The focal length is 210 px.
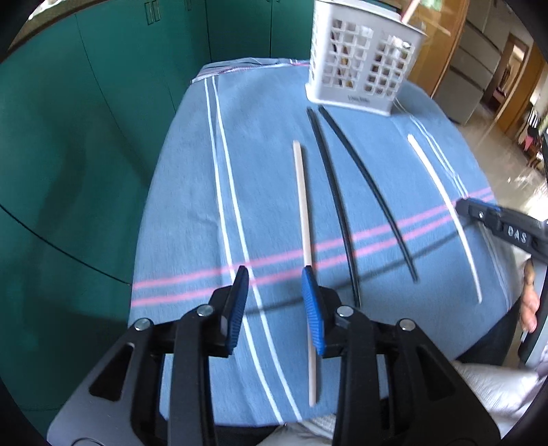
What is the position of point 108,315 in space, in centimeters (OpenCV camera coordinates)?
(-45.1, 26.4, 39.1)

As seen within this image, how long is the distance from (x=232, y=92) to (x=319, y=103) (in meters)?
0.129

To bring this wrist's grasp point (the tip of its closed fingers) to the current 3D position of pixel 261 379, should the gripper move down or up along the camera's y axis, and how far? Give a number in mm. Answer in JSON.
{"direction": "down", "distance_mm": 81}

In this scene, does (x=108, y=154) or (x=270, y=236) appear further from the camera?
(x=108, y=154)

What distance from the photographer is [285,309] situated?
0.145 meters

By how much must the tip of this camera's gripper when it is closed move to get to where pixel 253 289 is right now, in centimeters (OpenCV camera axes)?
(-1.5, 1.9, 2.1)

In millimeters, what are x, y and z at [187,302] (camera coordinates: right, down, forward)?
(-67, 65, 143)

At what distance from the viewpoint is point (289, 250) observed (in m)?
0.167

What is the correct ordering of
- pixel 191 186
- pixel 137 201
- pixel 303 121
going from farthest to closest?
pixel 137 201, pixel 303 121, pixel 191 186

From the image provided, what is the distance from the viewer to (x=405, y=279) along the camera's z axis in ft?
0.517

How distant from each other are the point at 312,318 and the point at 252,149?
0.182 metres

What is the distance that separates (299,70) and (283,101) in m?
0.117

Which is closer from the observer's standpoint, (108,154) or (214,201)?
(214,201)

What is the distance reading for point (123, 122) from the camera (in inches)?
18.03

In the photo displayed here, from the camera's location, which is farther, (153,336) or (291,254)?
(291,254)

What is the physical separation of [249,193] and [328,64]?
0.653ft

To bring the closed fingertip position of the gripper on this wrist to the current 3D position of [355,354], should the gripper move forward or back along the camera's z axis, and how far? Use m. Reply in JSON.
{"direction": "back", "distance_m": 0.076}

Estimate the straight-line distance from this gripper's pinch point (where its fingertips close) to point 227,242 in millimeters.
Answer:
56

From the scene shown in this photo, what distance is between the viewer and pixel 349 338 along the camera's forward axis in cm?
6.2

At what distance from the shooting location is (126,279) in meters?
0.507

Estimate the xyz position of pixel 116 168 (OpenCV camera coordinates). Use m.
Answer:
(-0.447, -0.140, 0.464)

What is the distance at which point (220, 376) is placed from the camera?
118 mm

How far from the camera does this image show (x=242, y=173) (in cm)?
20.2

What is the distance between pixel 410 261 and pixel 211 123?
27.1 cm

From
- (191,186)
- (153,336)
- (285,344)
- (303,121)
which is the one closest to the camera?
(153,336)

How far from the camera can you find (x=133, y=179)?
1.822 ft

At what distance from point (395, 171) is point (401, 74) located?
0.484 feet
